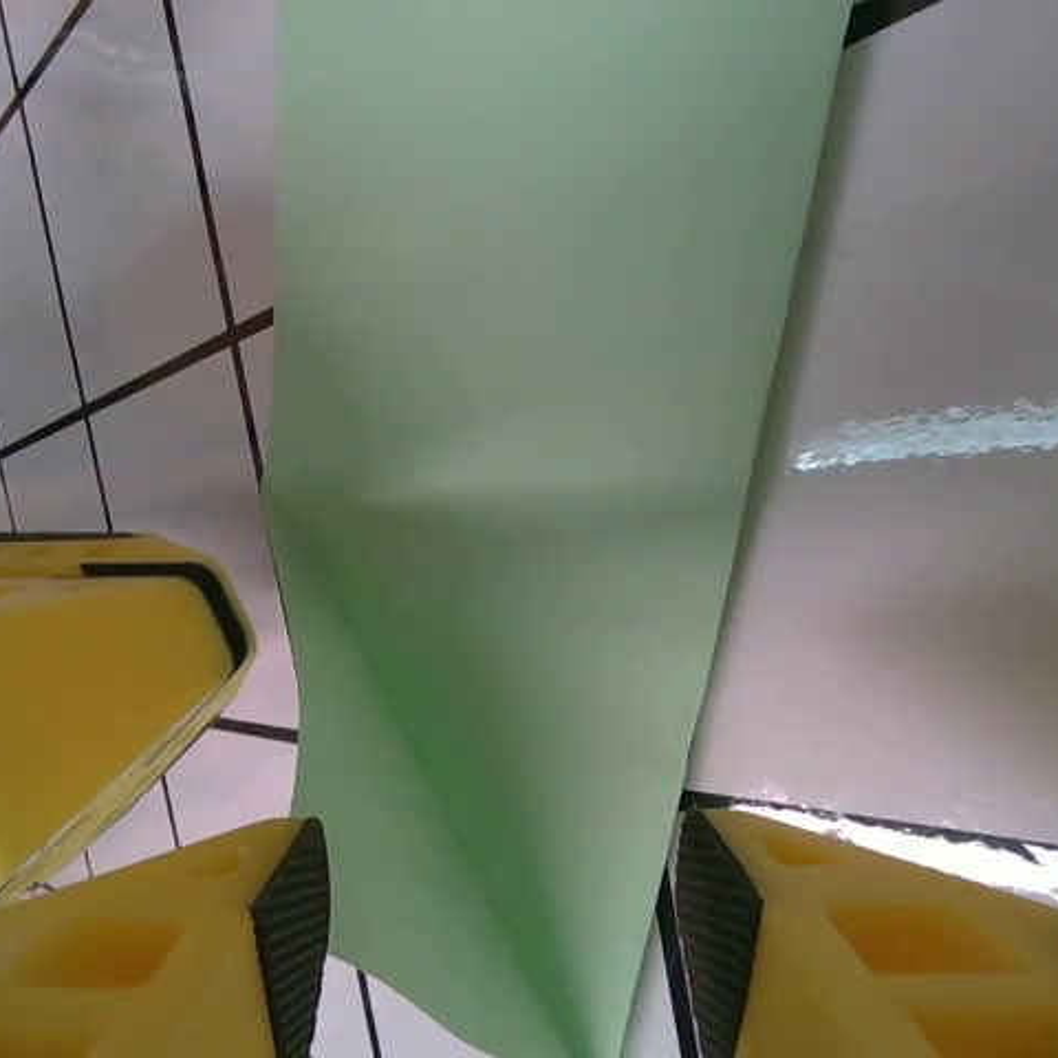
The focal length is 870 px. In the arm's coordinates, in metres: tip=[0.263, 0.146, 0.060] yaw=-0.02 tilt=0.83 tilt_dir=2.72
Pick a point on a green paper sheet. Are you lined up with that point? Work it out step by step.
Green paper sheet: pixel (545, 197)
Going straight down, the gripper lands at: (743, 725)
Error right in the picture ≈ -0.034 m
Error up in the picture ≈ 0.078 m
Picture right, in the arm's axes = (cos(yaw), sin(yaw)) = (cos(-0.02), sin(-0.02)) = (1.000, -0.020)
Picture up, in the arm's axes = (-sin(yaw), cos(yaw)) = (0.020, 1.000)
Move = error right × picture right + error up × picture up = -0.034 × (1.000, -0.020) + 0.078 × (0.020, 1.000) = (-0.032, 0.079) m
Goal = tip + move = (0.263, 0.146) + (-0.032, 0.079) = (0.231, 0.225) m
Length of the move = √((-0.032)² + 0.079²) = 0.085 m
Lined up (within 0.02 m)? 0.085 ≥ 0.02, so no
